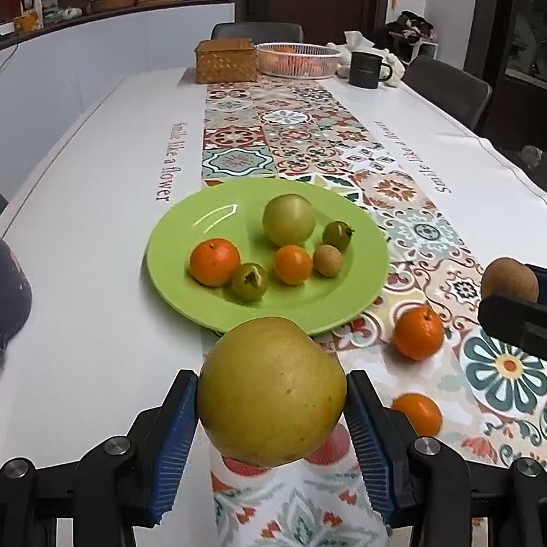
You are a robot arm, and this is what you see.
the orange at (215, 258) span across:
37 mm
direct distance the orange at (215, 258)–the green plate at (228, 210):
107 mm
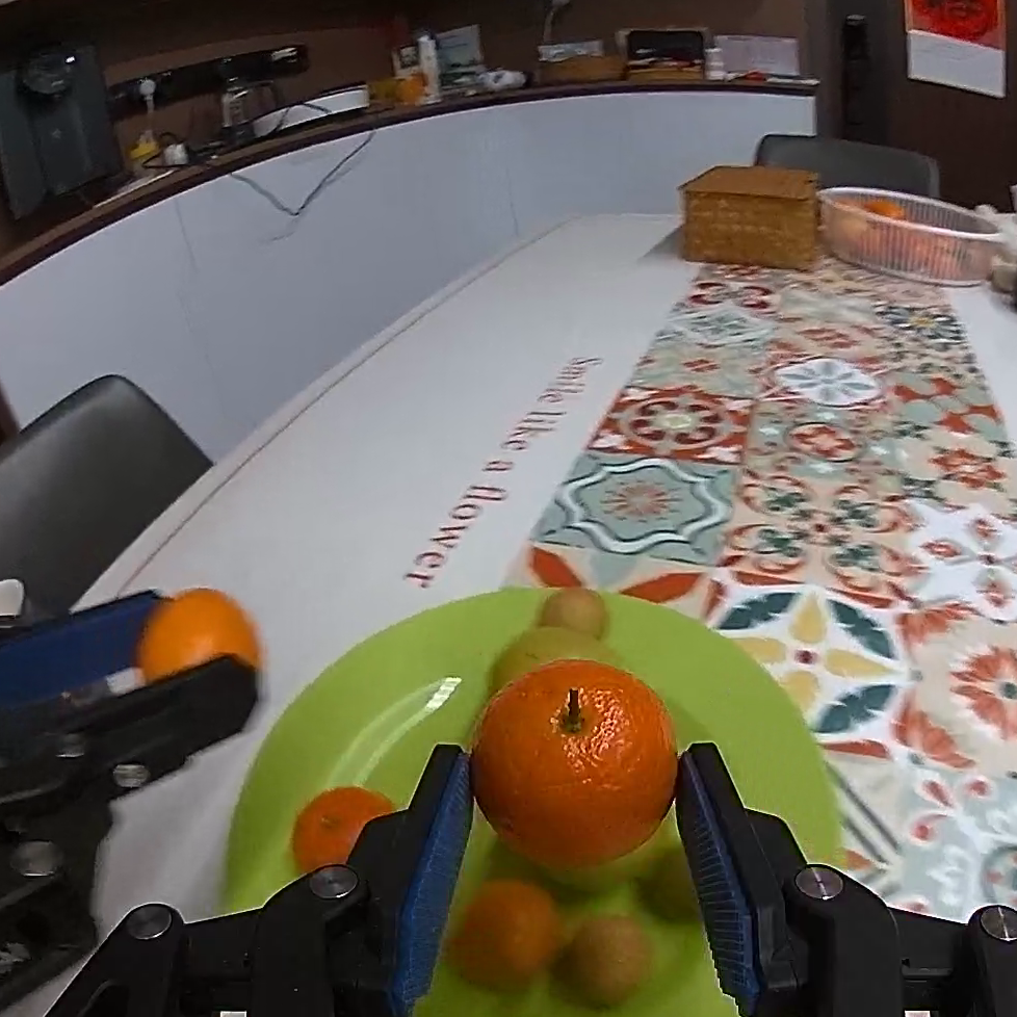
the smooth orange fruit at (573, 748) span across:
39 mm
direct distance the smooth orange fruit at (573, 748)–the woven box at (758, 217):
724 mm
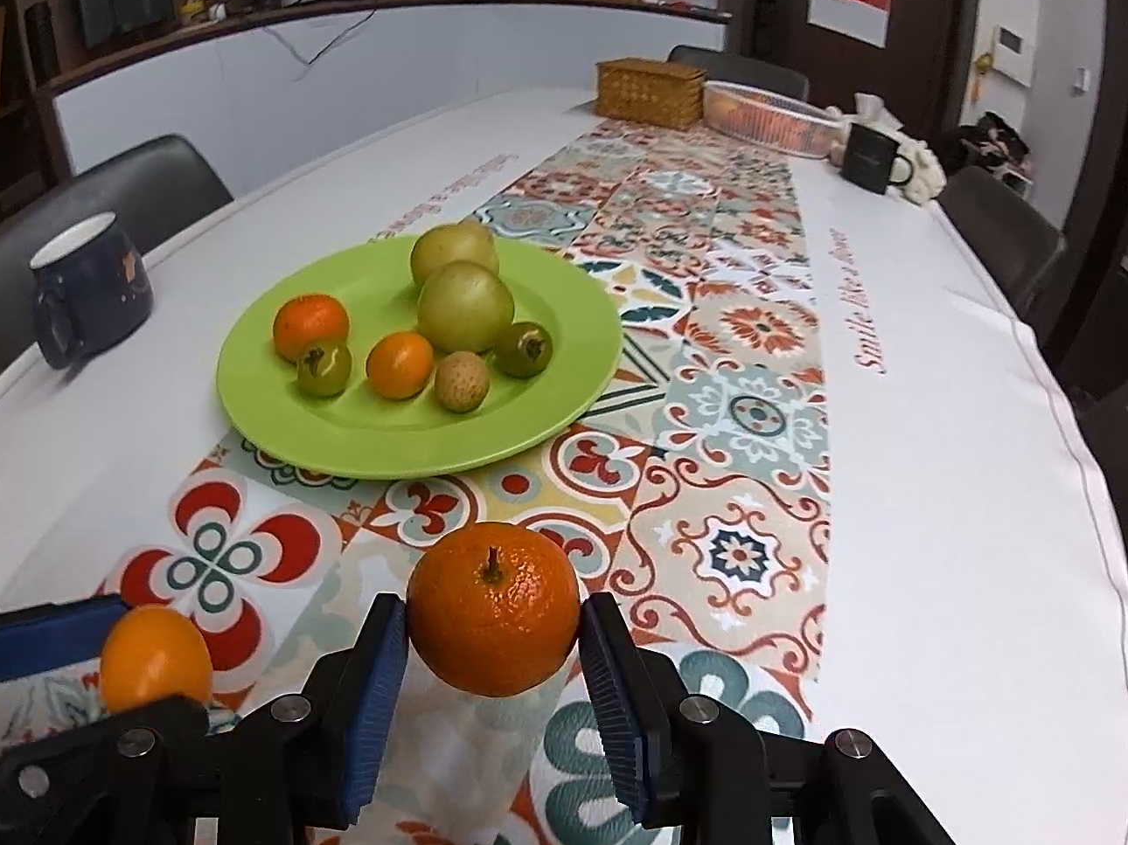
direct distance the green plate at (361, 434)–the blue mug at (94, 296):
253 mm
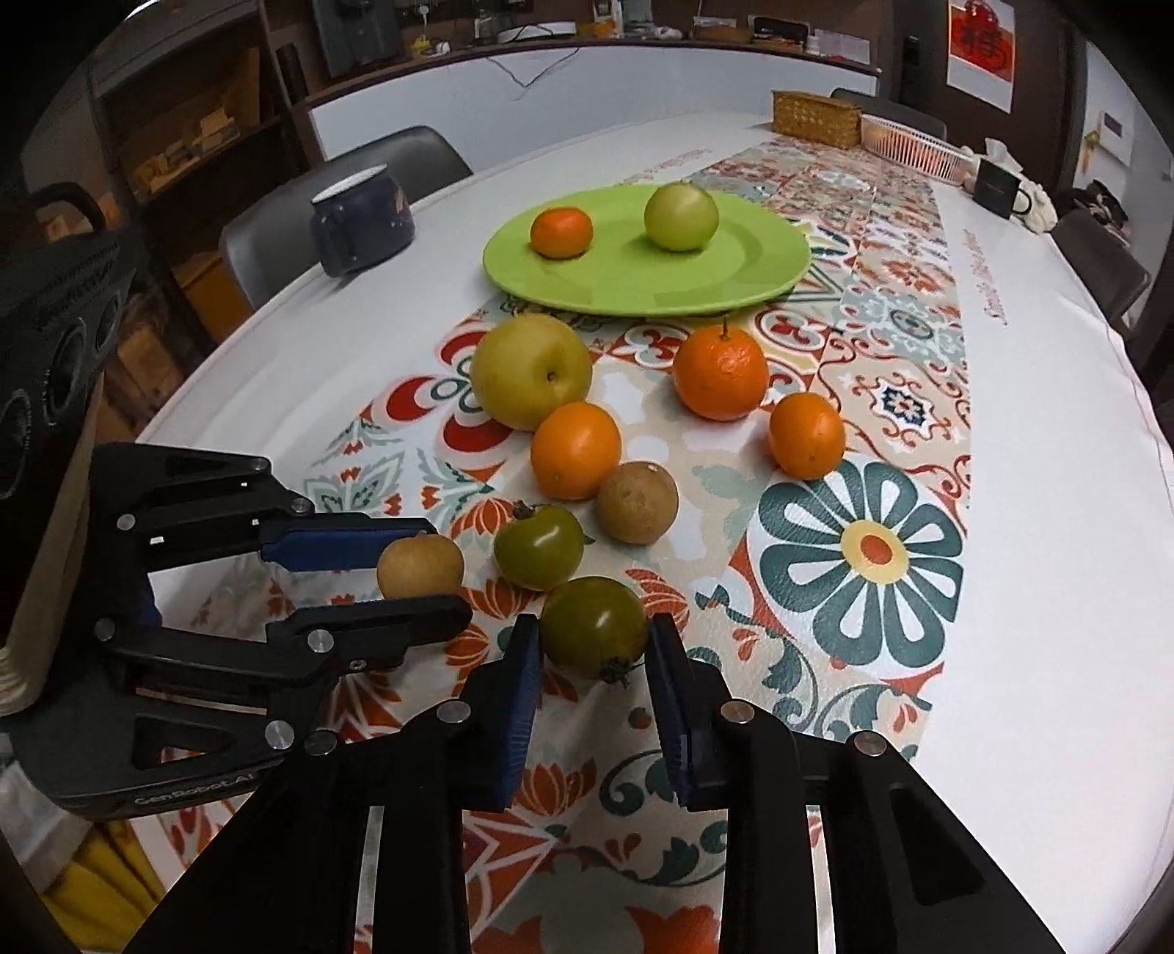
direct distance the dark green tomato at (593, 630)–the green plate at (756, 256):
263 mm
